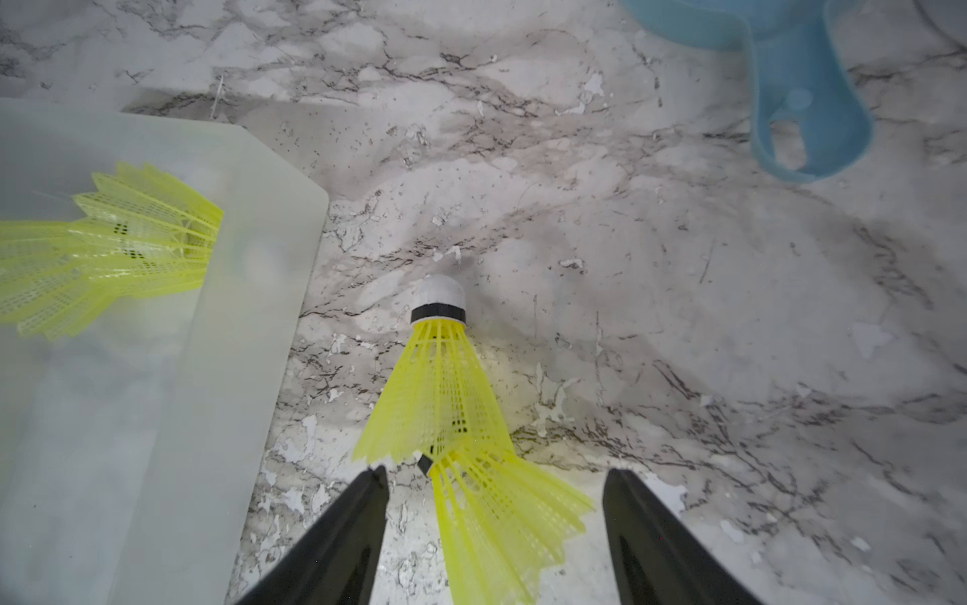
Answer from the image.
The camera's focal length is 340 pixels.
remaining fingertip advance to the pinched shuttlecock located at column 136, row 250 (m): 0.090
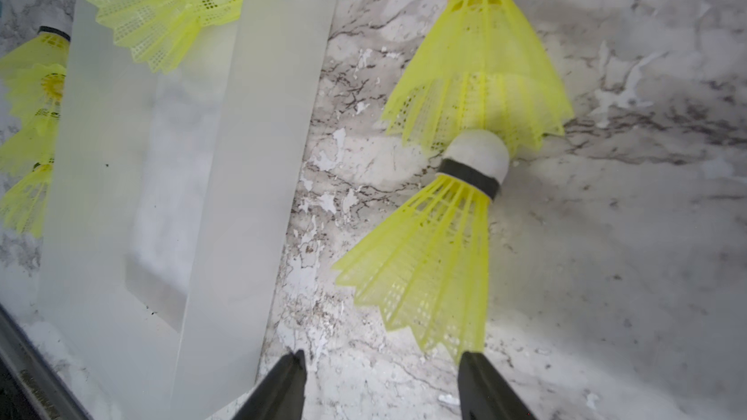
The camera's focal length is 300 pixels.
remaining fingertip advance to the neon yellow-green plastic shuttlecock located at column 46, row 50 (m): 0.253
